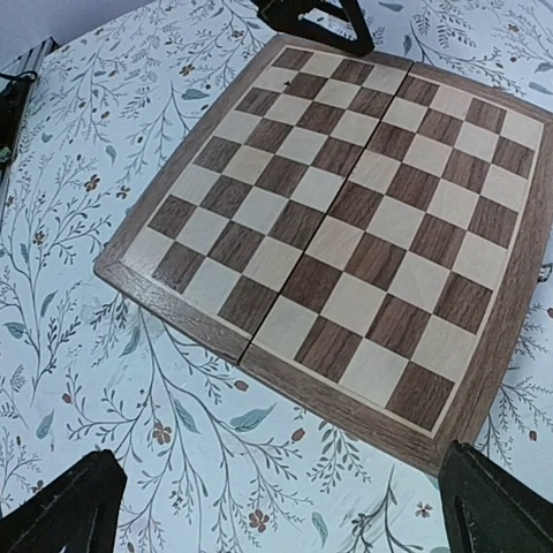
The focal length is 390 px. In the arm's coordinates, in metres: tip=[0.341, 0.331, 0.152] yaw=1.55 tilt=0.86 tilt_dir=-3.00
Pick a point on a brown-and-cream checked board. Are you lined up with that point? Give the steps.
Brown-and-cream checked board: at (342, 233)
Spot straight below the gripper: (323, 448)
Error right in the image ≈ 0.022 m
Error up in the image ≈ 0.130 m
Image right, in the arm's axes = (cos(yaw), sin(yaw)) = (cos(1.55), sin(1.55)) = (0.021, 1.000)
Image up, in the arm's axes = (-sin(yaw), cos(yaw)) = (-1.000, 0.021)
Move = error right · image right + error up · image up = 0.022 · (0.021, 1.000) + 0.130 · (-1.000, 0.021) = (-0.130, 0.025) m
Goal = tip + move = (0.341, 0.331) + (-0.130, 0.025) = (0.211, 0.356) m
Distance to move = √((-0.130)² + 0.025²) = 0.132 m
Lined up (within 0.02 m)? 0.132 ≥ 0.02, so no
